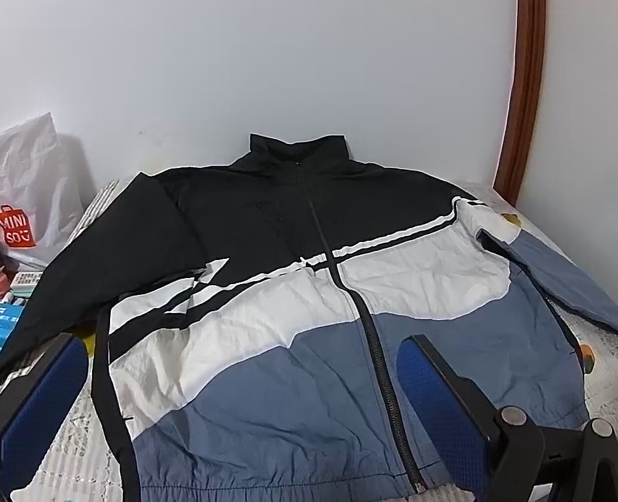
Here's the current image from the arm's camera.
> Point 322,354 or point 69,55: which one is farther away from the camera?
It would be point 69,55.
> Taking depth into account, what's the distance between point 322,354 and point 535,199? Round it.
My estimate is 27 in.
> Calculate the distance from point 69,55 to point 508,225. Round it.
Somewhere around 34 in.
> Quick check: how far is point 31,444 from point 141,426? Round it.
approx 8 in
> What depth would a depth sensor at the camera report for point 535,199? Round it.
I'd estimate 29 in.
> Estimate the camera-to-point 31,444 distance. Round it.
I'd say 2 in.
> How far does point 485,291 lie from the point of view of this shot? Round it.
Estimated at 17 in.
